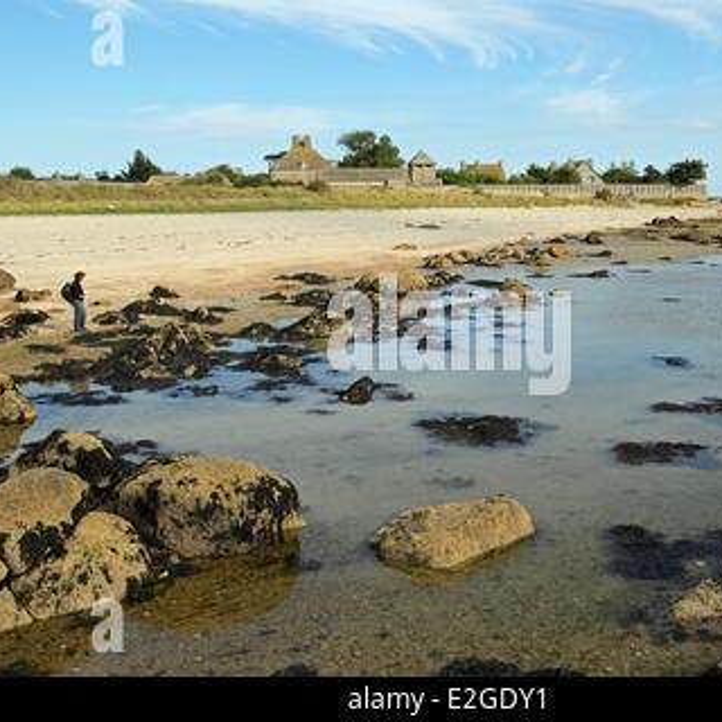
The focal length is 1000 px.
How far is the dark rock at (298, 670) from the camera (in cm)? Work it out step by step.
Edge pixels: (273, 673), (318, 673)
True size ≈ 33.5 cm
Apparent size = 318 - 273 = 45 px
Distance = focal length · true size / apparent size = 1000 · 33.5 / 45 = 744.4 cm
